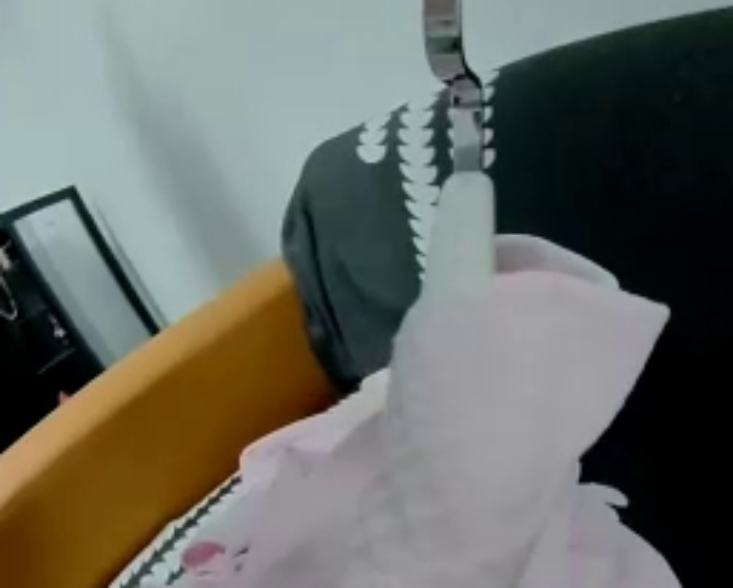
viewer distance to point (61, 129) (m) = 1.44
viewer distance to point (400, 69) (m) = 0.45
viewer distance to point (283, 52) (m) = 0.56
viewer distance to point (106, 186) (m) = 1.33
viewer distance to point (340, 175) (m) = 0.51
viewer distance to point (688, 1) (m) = 0.23
